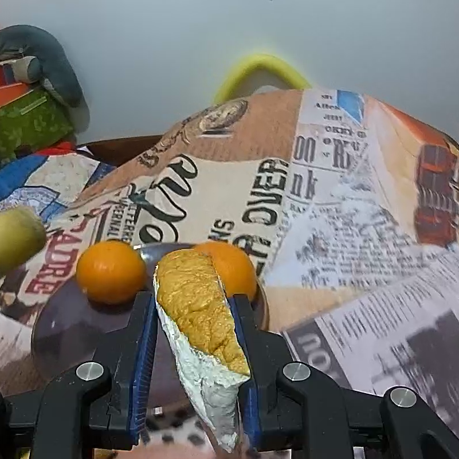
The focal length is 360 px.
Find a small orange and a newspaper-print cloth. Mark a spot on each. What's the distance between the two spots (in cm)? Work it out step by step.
Small orange: at (110, 272), depth ≈ 29.4 cm
Newspaper-print cloth: at (397, 269), depth ≈ 28.2 cm
Gap across the image ≈ 25.7 cm
Depth gap = 29.4 - 28.2 = 1.2 cm
Total distance = √(gap across the image² + depth gap²) = √(25.7² + 1.2²) = 25.7 cm
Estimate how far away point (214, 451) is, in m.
0.184
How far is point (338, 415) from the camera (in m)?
0.060
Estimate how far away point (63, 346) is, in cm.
26.9
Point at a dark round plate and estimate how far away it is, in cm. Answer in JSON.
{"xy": [69, 326], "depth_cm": 29.1}
